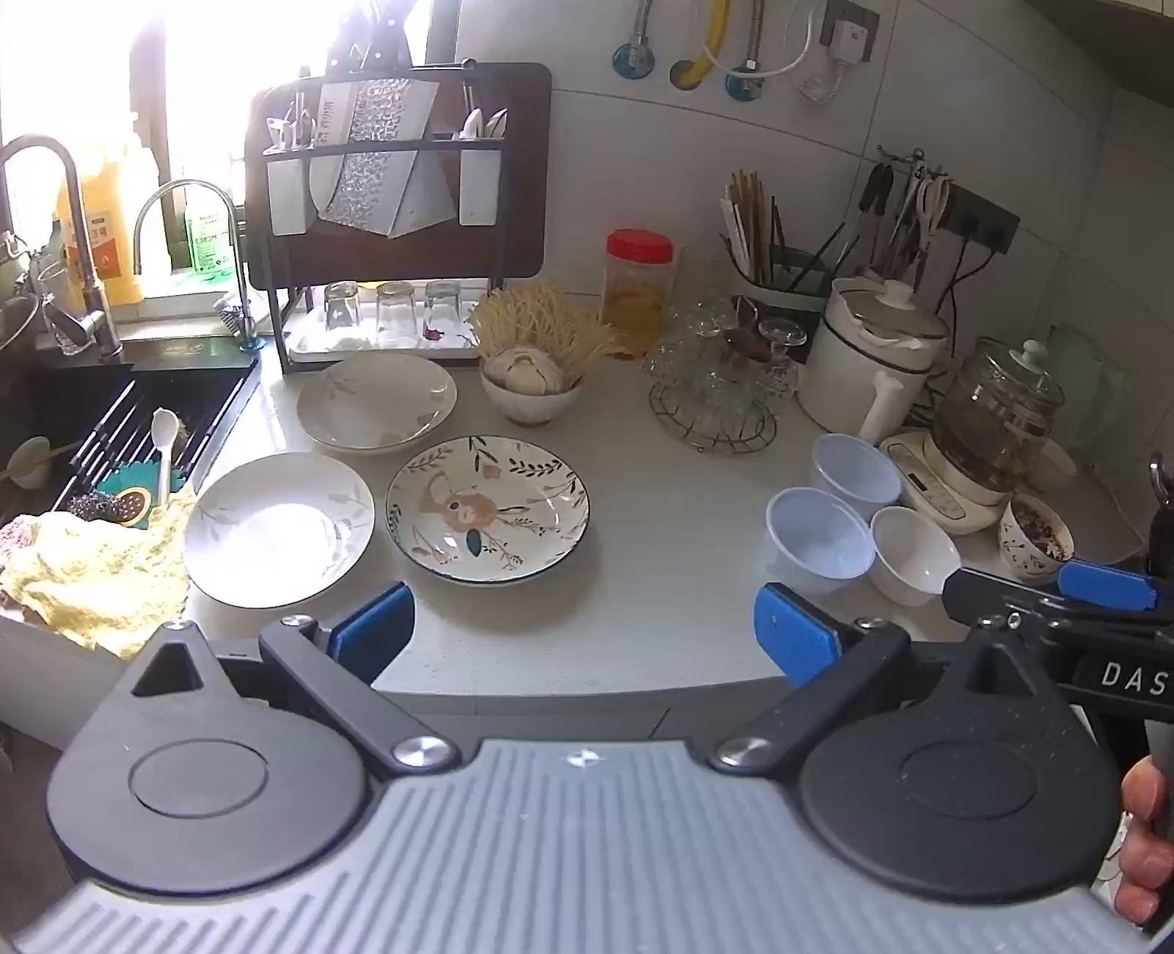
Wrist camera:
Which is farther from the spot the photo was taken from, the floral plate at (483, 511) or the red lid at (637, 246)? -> the red lid
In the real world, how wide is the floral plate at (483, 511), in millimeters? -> 183 mm
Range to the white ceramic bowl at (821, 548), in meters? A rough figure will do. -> 0.53 m
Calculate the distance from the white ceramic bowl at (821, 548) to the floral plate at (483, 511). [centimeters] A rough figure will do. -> 34 cm
